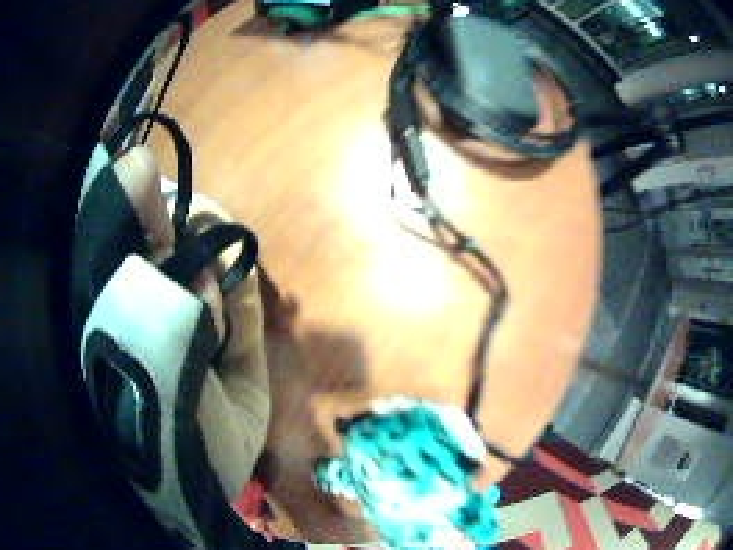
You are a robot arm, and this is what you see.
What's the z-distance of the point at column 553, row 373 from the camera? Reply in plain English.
Measured from the camera, the point at column 553, row 373 is 0.145 meters away.

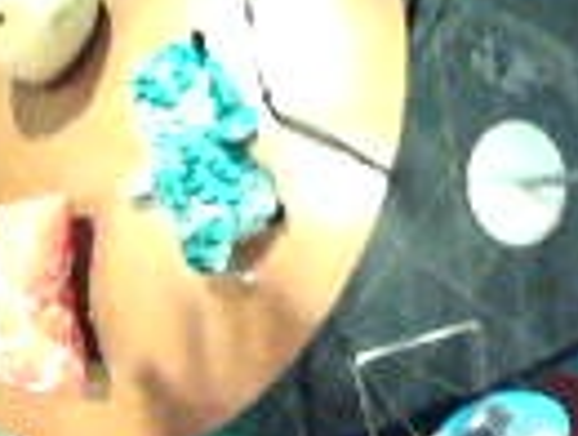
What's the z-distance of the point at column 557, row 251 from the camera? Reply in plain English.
Measured from the camera, the point at column 557, row 251 is 1.078 meters away.

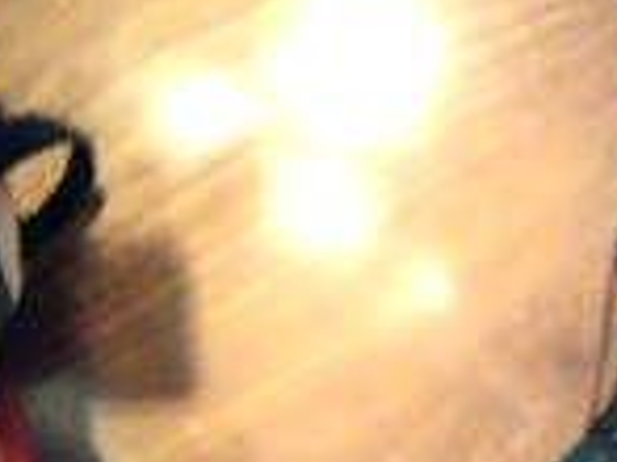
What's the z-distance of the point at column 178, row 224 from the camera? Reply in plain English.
Measured from the camera, the point at column 178, row 224 is 0.069 meters away.

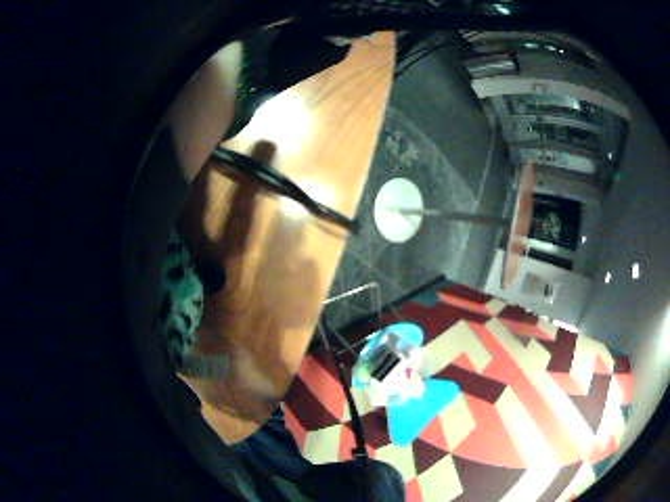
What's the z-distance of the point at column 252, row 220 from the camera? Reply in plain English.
Measured from the camera, the point at column 252, row 220 is 0.073 meters away.

